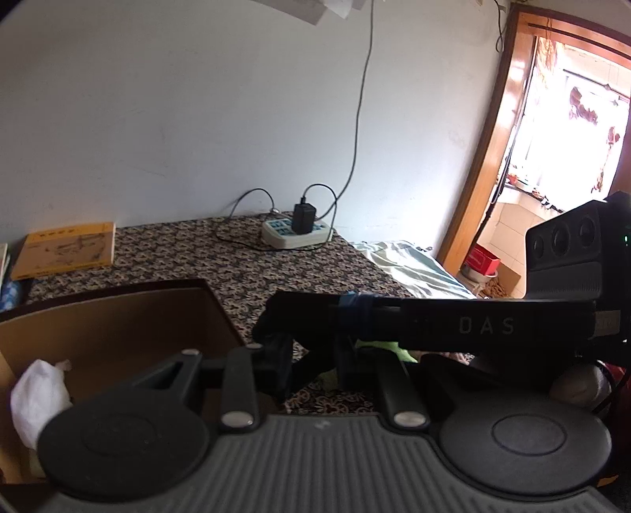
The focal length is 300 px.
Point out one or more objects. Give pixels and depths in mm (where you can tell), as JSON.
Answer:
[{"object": "green plush toy", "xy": [388, 347]}, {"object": "doorway", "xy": [552, 158], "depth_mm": 1815}, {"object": "yellow book", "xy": [65, 248]}, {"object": "patterned bedspread", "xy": [221, 260], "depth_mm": 574}, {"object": "brown cardboard box", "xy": [118, 315], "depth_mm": 280}, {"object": "power strip", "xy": [283, 239], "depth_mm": 651}]

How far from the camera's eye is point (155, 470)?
37mm

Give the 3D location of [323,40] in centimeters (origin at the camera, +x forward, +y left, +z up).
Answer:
(62.6, 0.4, 59.7)

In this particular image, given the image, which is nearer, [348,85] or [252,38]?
[252,38]

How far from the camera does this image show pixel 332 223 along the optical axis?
101.4 centimetres

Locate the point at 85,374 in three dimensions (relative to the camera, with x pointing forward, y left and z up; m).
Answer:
(0.260, 0.305, -0.142)

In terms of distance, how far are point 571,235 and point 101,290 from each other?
1.411ft

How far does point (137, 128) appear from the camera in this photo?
19.91 inches

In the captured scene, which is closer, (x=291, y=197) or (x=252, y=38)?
(x=252, y=38)

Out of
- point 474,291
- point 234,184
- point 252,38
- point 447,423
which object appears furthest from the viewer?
point 474,291

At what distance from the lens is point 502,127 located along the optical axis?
127.7cm

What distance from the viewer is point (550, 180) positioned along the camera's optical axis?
1.914m

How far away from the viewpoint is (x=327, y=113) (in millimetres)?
771

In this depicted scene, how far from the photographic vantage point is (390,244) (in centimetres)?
113.8

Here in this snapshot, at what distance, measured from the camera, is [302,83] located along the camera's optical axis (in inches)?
26.56

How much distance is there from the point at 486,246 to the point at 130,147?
9.535ft

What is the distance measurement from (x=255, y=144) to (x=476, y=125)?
1.147 meters

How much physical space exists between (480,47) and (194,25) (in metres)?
1.218
